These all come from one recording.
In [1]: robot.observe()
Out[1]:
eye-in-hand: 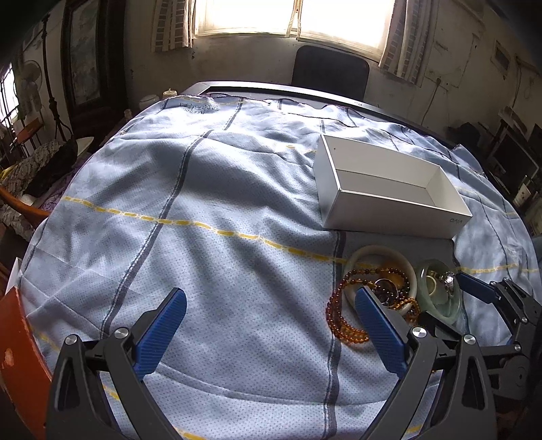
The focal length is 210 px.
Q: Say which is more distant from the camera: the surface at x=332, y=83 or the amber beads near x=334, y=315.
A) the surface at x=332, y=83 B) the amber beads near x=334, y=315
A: A
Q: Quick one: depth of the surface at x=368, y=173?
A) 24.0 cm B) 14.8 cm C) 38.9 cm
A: A
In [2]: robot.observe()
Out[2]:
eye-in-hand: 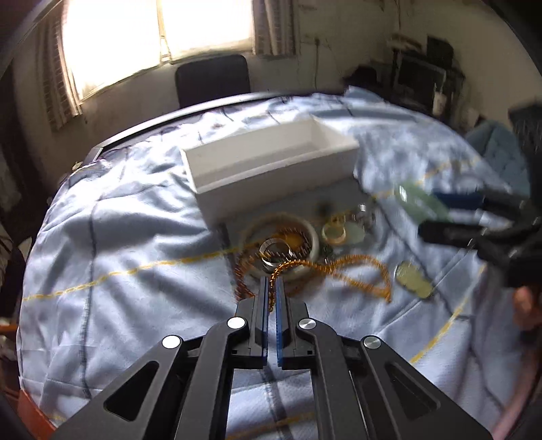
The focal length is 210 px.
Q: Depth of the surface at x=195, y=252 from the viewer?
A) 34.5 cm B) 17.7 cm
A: B
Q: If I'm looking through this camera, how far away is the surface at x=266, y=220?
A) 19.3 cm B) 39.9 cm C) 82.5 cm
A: A
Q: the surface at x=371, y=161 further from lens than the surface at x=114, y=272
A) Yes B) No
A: A
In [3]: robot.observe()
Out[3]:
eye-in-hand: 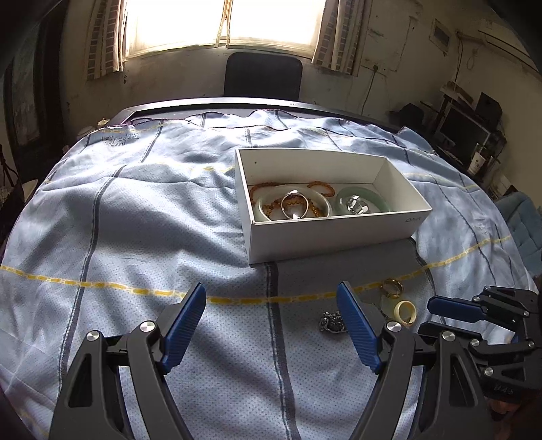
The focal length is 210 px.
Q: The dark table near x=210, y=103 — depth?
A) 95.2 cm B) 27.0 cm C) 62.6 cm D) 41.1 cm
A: D
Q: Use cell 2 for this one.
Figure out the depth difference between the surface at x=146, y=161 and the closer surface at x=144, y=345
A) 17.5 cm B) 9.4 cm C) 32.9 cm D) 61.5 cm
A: A
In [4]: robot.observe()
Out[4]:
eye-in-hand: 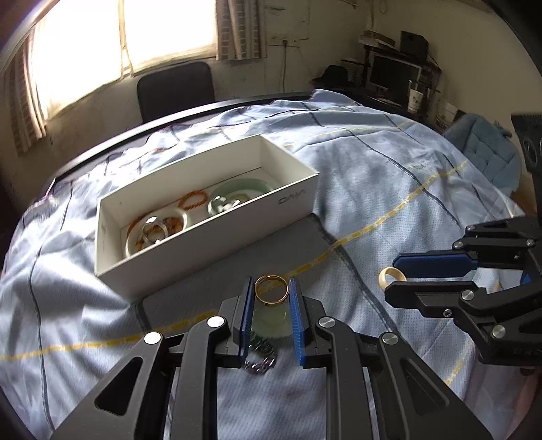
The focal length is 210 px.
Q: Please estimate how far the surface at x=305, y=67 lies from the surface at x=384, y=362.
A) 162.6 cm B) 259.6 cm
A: A
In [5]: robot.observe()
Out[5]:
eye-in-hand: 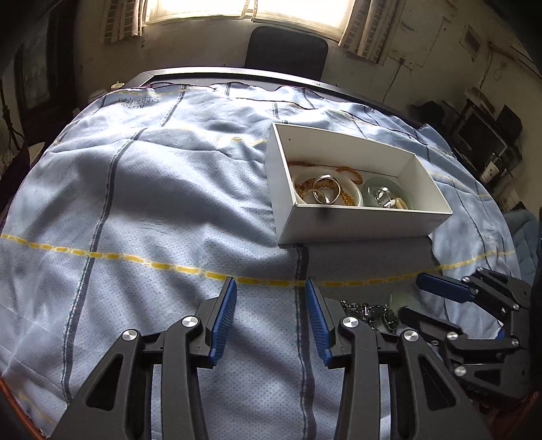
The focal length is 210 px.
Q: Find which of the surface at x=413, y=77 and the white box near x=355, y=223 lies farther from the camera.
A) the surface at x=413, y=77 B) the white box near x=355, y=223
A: A
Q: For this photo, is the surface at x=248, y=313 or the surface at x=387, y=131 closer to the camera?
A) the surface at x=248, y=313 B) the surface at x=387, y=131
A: A
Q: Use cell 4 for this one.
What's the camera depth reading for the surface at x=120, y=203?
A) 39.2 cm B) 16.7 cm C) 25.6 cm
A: B
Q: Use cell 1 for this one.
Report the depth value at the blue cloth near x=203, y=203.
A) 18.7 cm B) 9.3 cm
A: A
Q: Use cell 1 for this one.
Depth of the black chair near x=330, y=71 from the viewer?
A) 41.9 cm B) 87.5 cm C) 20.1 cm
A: B
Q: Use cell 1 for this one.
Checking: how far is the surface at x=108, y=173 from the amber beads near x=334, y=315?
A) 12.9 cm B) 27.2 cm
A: B
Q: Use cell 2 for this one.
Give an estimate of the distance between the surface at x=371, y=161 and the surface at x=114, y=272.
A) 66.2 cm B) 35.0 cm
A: B
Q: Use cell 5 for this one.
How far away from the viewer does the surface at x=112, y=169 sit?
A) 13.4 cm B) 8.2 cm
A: A
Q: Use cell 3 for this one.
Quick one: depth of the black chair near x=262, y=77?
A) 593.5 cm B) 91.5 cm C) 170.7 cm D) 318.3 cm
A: B
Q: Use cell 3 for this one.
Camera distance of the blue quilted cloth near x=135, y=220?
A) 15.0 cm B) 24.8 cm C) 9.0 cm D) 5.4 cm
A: A
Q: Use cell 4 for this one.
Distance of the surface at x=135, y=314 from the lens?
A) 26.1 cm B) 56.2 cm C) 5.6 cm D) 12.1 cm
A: D
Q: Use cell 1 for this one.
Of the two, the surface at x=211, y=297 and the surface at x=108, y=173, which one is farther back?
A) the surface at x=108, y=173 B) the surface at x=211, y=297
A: A
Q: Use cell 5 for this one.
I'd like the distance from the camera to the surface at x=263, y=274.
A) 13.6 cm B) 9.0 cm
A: A
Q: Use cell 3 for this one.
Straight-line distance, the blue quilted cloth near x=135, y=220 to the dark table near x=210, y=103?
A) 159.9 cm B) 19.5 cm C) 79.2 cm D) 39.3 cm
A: D
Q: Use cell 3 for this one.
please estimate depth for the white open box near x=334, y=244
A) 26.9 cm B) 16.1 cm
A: B
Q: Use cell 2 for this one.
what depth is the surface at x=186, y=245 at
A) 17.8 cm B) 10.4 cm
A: A
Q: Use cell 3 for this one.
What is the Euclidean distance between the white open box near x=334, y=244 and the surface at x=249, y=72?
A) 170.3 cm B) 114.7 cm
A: B
